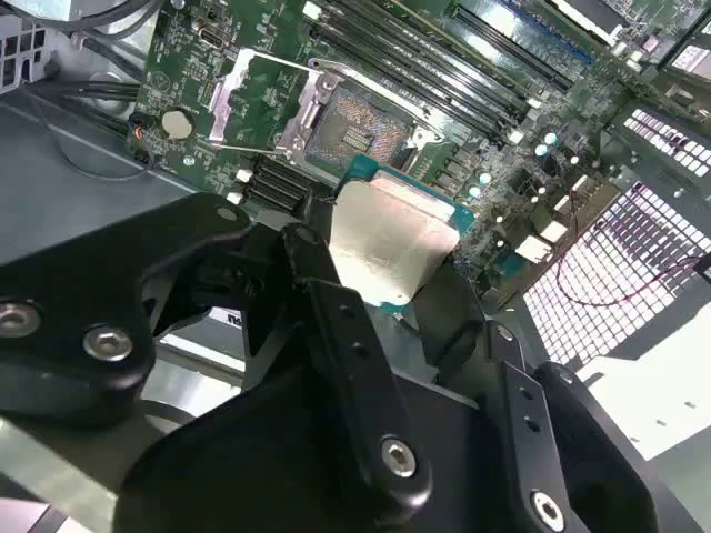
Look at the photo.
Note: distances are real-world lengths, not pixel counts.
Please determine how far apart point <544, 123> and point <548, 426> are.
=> Somewhere around 0.263 m.
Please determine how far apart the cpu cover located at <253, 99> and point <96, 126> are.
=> Somewhere around 0.125 m.
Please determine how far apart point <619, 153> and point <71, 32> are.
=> Somewhere around 0.370 m.
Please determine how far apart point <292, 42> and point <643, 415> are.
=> Somewhere around 0.547 m.
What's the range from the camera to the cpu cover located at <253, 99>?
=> That's 0.292 m.
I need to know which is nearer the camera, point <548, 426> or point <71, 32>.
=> Point <548, 426> is closest.
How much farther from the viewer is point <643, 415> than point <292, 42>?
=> Point <643, 415> is 0.239 m farther back.
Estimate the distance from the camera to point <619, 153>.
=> 0.297 m.
